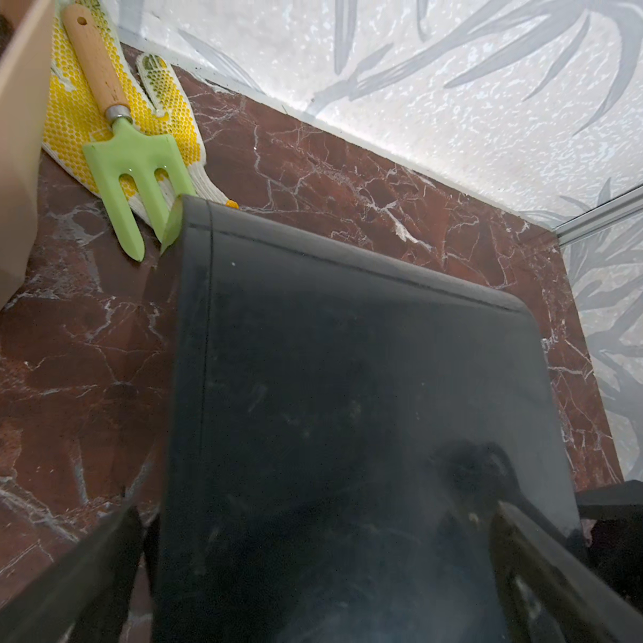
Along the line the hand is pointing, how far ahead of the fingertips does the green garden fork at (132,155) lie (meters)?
0.243 meters
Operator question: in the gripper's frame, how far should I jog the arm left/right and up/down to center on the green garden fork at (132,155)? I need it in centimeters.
14.1 centimeters left; 6.8 centimeters up
